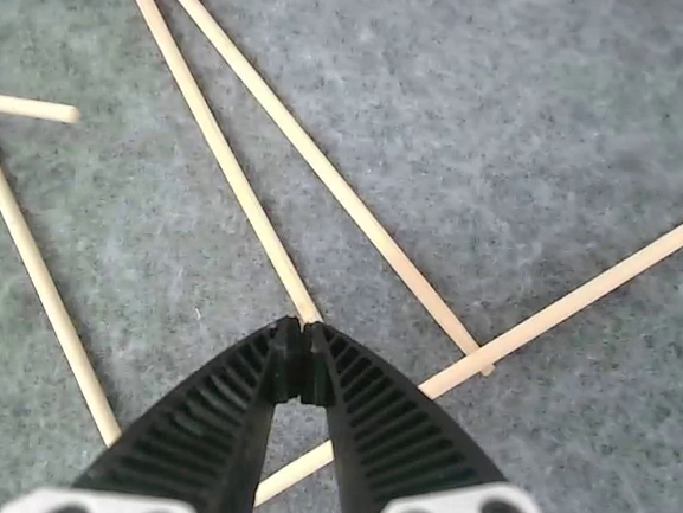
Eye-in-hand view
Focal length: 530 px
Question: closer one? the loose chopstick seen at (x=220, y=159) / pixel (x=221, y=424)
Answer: Pixel (x=221, y=424).

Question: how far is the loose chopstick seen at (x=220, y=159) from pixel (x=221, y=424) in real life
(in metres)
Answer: 0.107 metres.

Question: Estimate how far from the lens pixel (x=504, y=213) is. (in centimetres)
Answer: 16.9 centimetres.

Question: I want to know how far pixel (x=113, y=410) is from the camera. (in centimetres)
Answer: 17.6 centimetres.

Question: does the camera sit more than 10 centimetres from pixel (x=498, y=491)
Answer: No.

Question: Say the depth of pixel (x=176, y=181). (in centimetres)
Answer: 18.1 centimetres.

